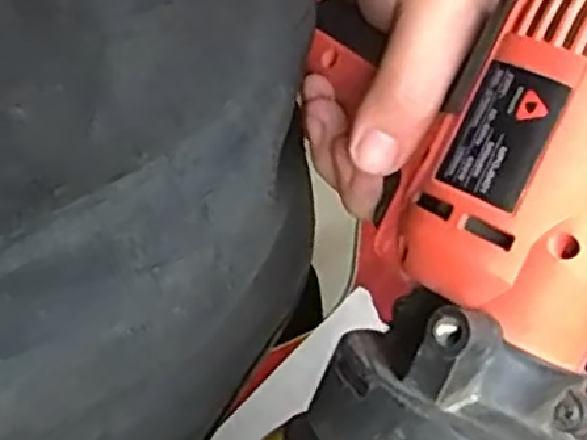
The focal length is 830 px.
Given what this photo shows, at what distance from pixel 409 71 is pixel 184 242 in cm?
9.5

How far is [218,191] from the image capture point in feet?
0.93

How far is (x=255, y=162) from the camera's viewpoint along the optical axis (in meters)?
0.29

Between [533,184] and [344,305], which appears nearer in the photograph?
[533,184]

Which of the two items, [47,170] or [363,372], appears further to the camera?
[363,372]

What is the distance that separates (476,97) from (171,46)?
10.6cm

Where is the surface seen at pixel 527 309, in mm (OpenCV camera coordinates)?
(73, 28, 251)

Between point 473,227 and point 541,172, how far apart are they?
2.9 centimetres

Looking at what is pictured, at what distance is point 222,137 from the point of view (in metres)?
0.29

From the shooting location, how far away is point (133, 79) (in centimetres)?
21.0

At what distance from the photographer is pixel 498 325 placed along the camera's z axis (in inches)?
9.97

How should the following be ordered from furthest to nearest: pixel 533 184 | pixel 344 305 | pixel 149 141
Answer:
pixel 344 305 → pixel 533 184 → pixel 149 141

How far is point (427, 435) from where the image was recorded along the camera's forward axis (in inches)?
9.10

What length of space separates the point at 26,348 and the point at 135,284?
0.03 metres

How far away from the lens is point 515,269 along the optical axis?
0.827ft

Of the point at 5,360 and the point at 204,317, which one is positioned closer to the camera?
the point at 5,360

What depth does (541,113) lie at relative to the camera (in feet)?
0.83

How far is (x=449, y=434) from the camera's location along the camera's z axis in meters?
0.23

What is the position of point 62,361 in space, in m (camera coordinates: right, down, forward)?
(-0.062, 0.039, 0.247)

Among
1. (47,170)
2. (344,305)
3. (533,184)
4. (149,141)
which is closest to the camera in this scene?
(47,170)

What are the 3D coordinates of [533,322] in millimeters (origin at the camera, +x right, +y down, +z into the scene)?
(75, 32, 250)

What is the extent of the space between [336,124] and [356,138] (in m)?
0.02

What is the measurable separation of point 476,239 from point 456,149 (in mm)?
33
